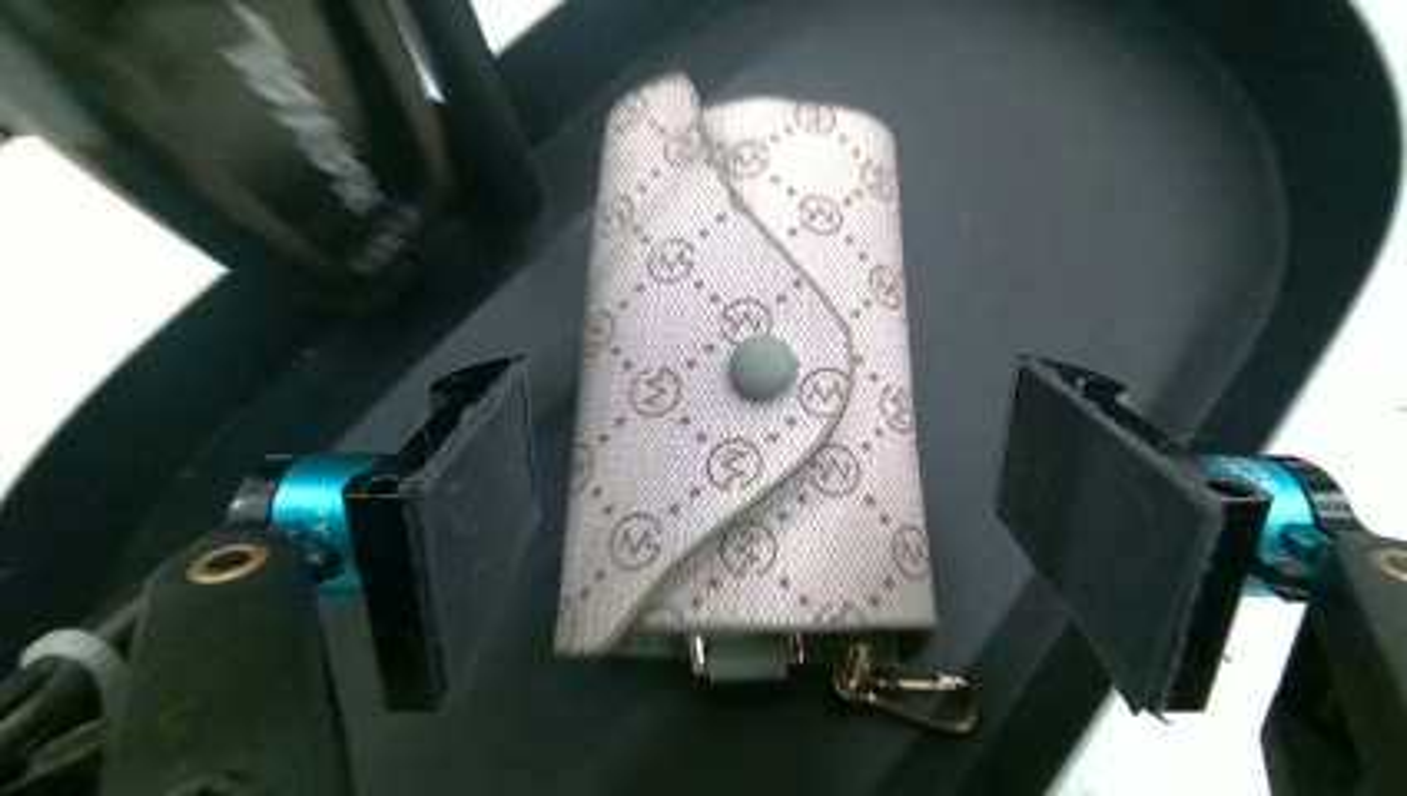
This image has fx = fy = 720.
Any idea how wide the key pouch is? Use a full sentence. For the key pouch, the width is 0.058 meters.
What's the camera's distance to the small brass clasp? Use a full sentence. The small brass clasp sits 0.127 meters from the camera.
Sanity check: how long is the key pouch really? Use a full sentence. The true length of the key pouch, not its pixel size, is 0.108 meters.
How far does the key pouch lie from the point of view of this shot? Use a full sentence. From the lens, the key pouch is about 0.113 meters away.
